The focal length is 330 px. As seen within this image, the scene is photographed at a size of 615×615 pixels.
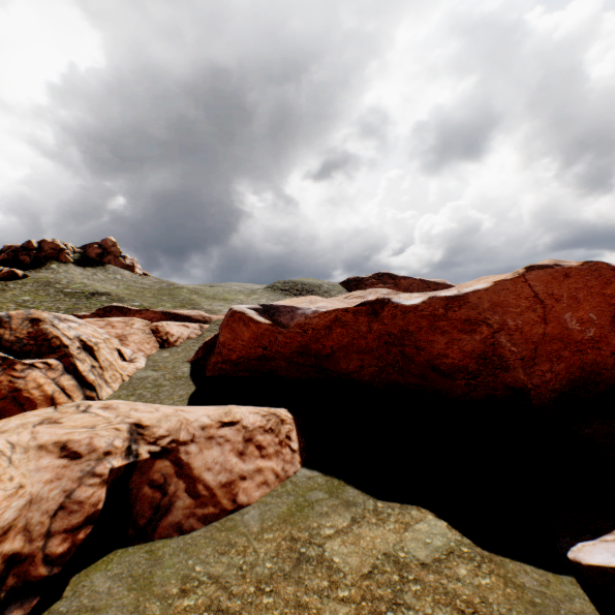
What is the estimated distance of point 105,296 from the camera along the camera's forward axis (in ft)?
167

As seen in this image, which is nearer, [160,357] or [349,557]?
[349,557]

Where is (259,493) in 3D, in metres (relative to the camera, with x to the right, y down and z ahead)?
(-1.90, 7.48, 13.42)

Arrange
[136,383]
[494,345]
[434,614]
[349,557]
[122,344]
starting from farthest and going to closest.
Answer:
[122,344] → [136,383] → [494,345] → [349,557] → [434,614]

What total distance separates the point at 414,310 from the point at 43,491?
18033 mm

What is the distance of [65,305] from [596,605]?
5610 centimetres

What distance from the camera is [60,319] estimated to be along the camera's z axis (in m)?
22.9

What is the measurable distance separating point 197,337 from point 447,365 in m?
26.0

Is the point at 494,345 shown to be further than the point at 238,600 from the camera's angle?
Yes

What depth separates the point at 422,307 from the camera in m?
19.5

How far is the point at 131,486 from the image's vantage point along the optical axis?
11.8 m

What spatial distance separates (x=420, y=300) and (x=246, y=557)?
15.0m

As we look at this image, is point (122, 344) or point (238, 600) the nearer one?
point (238, 600)

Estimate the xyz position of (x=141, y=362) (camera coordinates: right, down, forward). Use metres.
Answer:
(-14.22, 4.71, 28.43)

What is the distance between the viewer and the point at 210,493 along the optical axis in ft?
41.4

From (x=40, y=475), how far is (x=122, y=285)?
5875cm

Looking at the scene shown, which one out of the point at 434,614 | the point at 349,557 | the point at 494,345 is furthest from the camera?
the point at 494,345

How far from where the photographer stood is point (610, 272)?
1947cm

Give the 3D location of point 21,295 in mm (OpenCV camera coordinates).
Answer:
(-41564, -1774, 48139)

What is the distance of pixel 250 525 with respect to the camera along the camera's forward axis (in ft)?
39.3

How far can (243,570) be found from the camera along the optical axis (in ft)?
33.7

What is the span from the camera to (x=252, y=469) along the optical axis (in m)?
14.0

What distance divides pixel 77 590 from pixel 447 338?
18.8 meters
